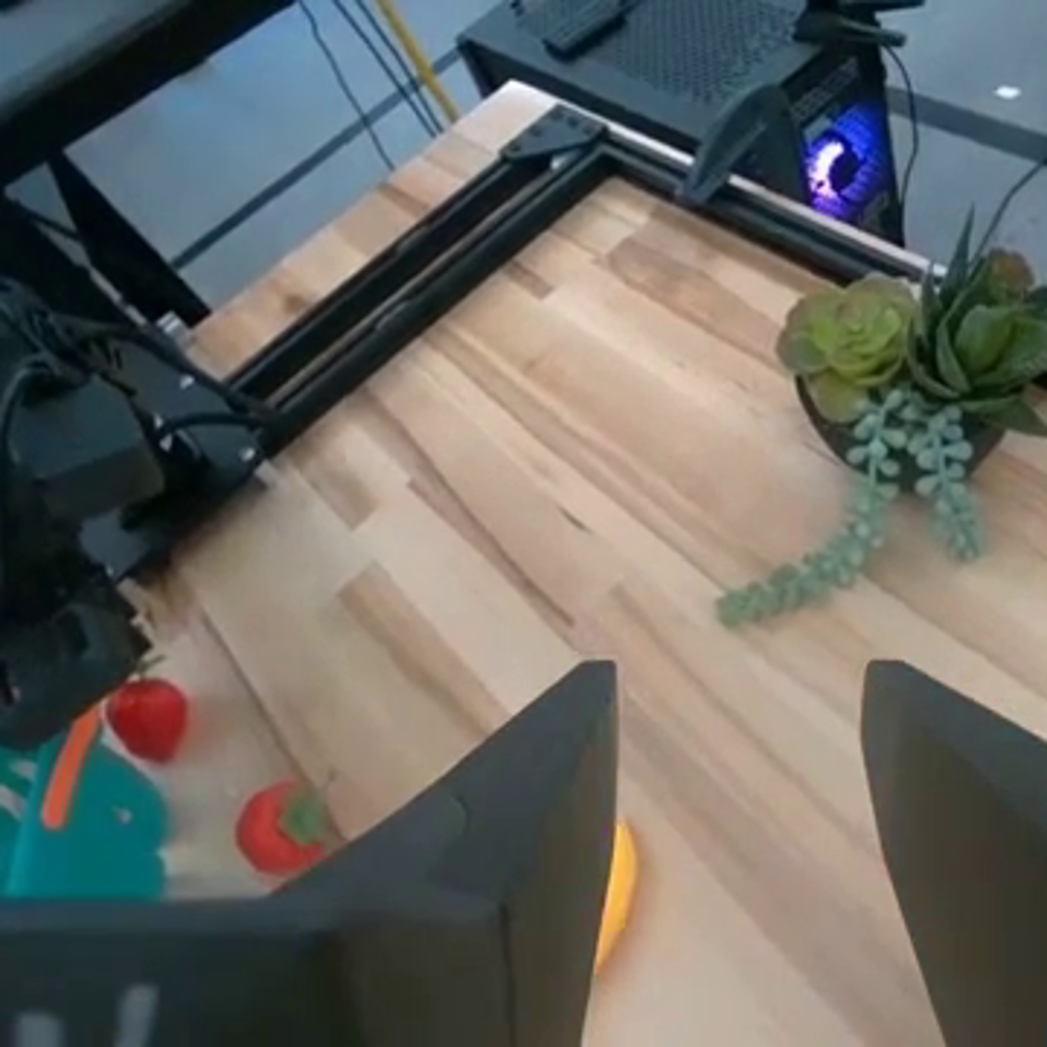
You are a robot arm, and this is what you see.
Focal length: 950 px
> In the real world, how wide is the leafy plant at <850, 321> in mm? Answer in a sentence.
I'd put it at 60 millimeters.
